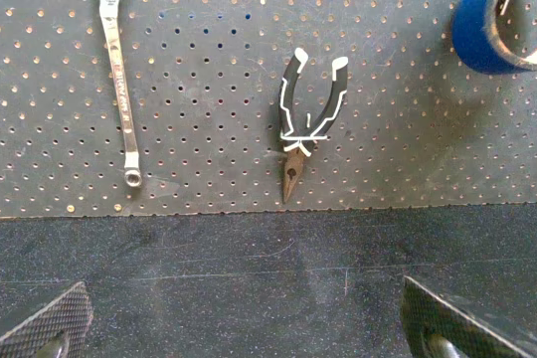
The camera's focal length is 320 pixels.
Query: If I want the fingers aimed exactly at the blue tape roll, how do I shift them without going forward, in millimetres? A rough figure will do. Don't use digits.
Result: Two hundred nine millimetres right; forty-six millimetres up
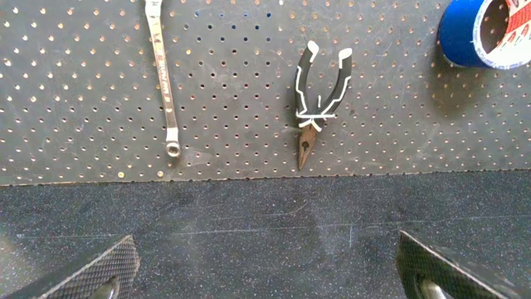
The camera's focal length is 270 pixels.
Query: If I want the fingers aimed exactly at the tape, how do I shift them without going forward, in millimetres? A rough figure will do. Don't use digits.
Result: Two hundred eight millimetres right; forty-seven millimetres up
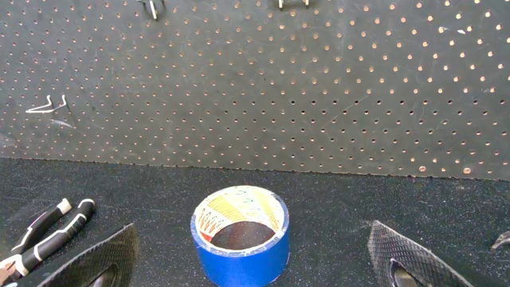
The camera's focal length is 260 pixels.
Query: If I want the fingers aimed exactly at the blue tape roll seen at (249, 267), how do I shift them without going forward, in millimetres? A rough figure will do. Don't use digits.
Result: Five millimetres left; one hundred fourteen millimetres down
